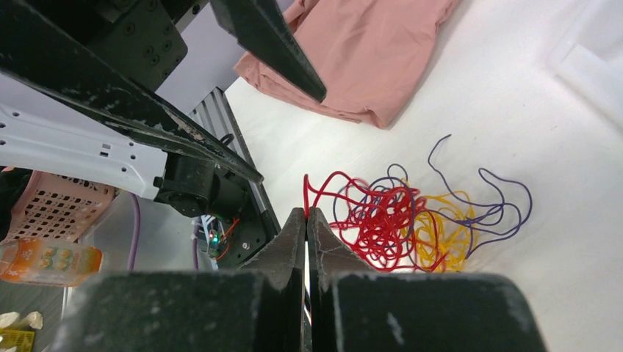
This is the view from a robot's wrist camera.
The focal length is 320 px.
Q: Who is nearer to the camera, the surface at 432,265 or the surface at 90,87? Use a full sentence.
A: Weighing the surface at 432,265 against the surface at 90,87 for camera distance, the nearer is the surface at 90,87.
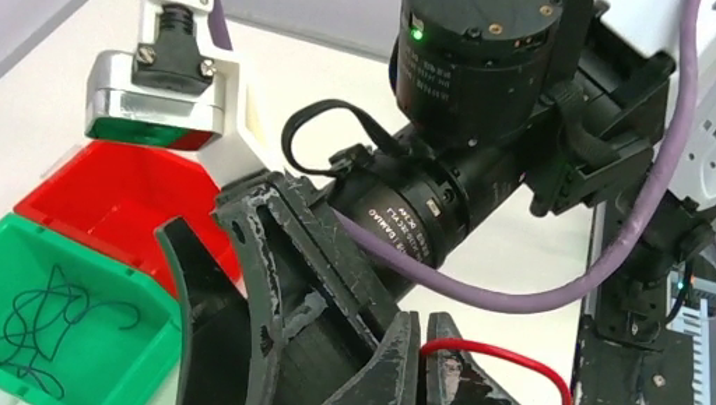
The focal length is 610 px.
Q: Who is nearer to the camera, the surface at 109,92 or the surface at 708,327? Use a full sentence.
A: Weighing the surface at 109,92 against the surface at 708,327 for camera distance, the nearer is the surface at 109,92.
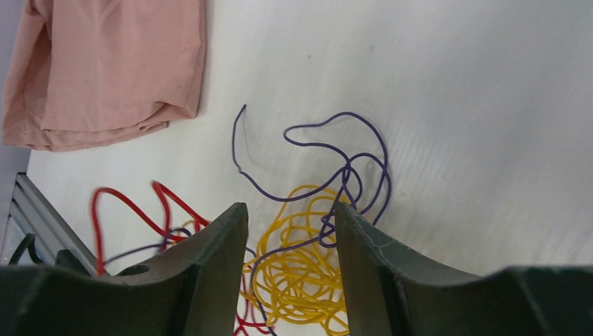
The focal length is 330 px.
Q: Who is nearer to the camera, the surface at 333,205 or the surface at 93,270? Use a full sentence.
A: Weighing the surface at 333,205 against the surface at 93,270 for camera distance, the nearer is the surface at 333,205.
